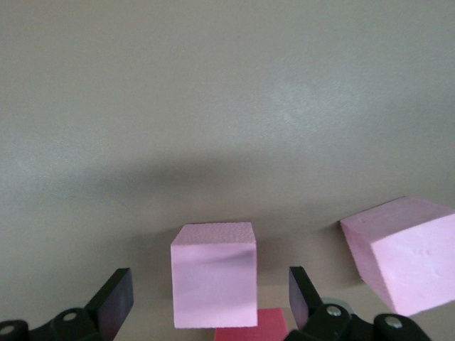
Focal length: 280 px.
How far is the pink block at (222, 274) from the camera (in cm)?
19.4
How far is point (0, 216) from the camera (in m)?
0.26
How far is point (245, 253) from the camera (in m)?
0.19
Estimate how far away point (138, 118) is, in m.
0.24
